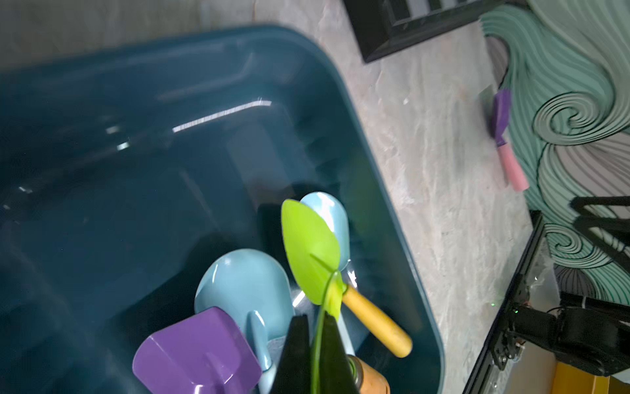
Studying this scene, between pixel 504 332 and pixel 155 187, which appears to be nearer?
pixel 155 187

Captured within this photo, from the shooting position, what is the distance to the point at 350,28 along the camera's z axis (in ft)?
0.868

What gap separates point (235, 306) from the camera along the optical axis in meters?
0.184

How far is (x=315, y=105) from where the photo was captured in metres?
0.185

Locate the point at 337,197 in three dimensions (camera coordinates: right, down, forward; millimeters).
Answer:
(26, -2, 229)

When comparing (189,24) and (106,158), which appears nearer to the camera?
(106,158)

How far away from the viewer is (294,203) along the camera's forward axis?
0.199 m

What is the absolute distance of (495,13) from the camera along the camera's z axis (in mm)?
473

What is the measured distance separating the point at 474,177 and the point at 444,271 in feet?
0.596

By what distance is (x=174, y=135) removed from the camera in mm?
166

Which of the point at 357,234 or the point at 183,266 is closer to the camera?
the point at 183,266

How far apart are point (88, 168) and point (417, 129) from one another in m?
0.357

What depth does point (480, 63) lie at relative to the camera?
1.448 feet

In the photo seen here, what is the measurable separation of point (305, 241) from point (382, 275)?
10.1 centimetres

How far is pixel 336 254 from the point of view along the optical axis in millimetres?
209

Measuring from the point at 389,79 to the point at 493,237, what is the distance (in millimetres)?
380

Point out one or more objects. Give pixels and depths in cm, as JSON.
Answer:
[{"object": "yellow handle", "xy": [378, 323], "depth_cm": 22.9}]

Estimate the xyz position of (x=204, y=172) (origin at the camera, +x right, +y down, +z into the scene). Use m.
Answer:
(-0.086, -0.020, 0.177)
